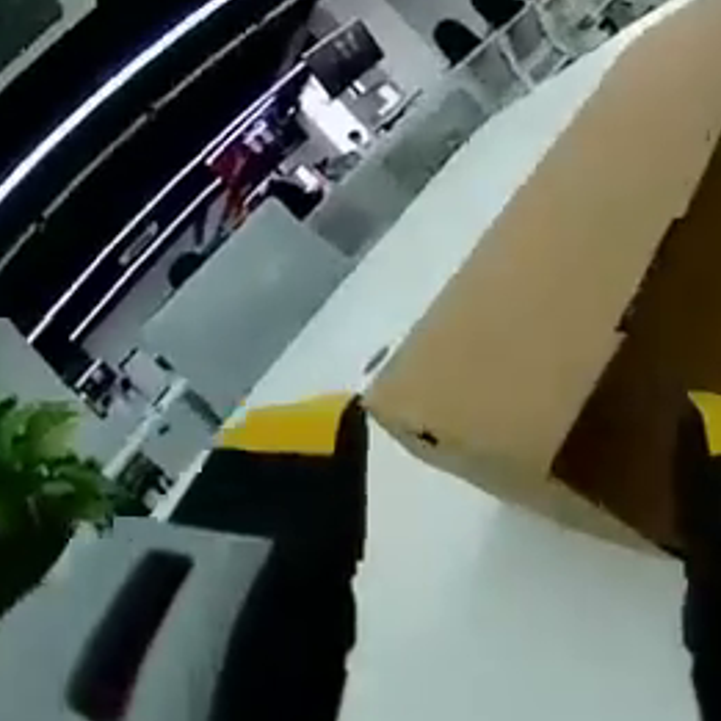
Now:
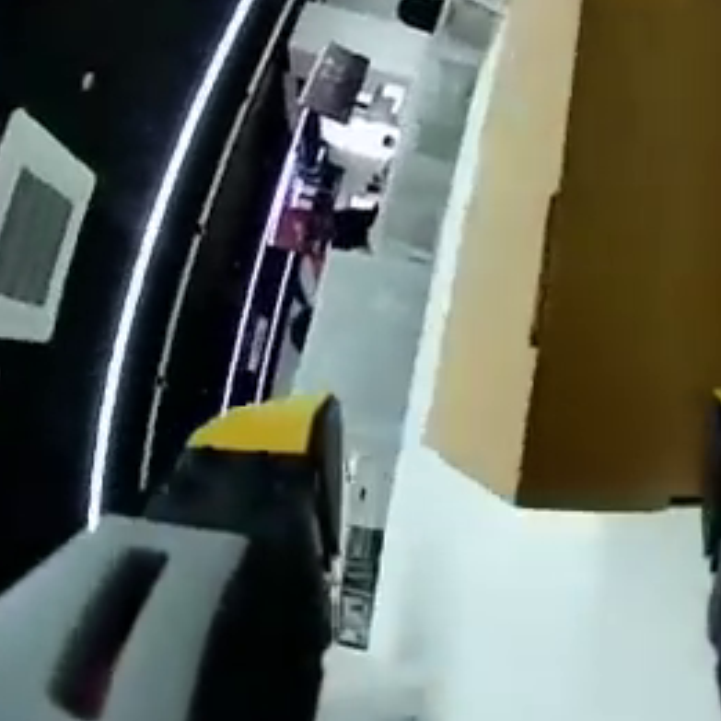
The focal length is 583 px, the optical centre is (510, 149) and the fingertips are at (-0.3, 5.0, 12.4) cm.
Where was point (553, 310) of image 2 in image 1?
[642, 308]
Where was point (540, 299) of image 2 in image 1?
[637, 294]
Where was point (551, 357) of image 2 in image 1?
[627, 347]
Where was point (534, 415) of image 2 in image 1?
[596, 397]
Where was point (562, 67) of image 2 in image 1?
[706, 128]
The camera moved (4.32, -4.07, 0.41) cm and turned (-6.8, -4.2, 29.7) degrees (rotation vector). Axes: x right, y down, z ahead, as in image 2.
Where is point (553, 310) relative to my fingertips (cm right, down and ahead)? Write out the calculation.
Match in image 1: (642, 308)
Lens distortion: small
Without the rotation = (642, 308) rotated by (6.8, 4.2, -29.7) degrees = (728, 145)
Parallax in x = 728 - 553 = 175 px
Pixels from centre = 728 - 510 = 218 px
Depth = (focal length * move right - pixels from centre * move ahead) / parallax = (583 * 4.32 - 218 * 0.41) / 175 = (2518.56 - 89.38) / 175 = 2429.18 / 175 = 13.9 cm
Right of the camera: about 1.1 cm
Down from the camera: about 4.0 cm
From the fingertips = (right, down, depth) - fingertips = (1.1, 4.0, 13.9) - (-0.3, 5.0, 12.4) = (1.4, -1.0, 1.5) cm
Between the fingers? maybe
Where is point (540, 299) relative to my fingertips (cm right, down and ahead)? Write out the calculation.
Match in image 1: (637, 294)
Lens distortion: small
Without the rotation = (637, 294) rotated by (6.8, 4.2, -29.7) degrees = (717, 135)
Parallax in x = 717 - 540 = 177 px
Pixels from centre = 717 - 510 = 207 px
Depth = (focal length * move right - pixels from centre * move ahead) / parallax = (583 * 4.32 - 207 * 0.41) / 177 = (2518.56 - 84.87) / 177 = 2433.69 / 177 = 13.7 cm
Right of the camera = (x - centre x) * depth / focal length = (540 - 510) * 13.7 / 583 = 0.7 cm
Down from the camera = (y - centre y) * depth / focal length = (299 - 149) * 13.7 / 583 = 3.5 cm
From the fingertips = (right, down, depth) - fingertips = (0.7, 3.5, 13.7) - (-0.3, 5.0, 12.4) = (1.0, -1.5, 1.3) cm
Between the fingers? maybe
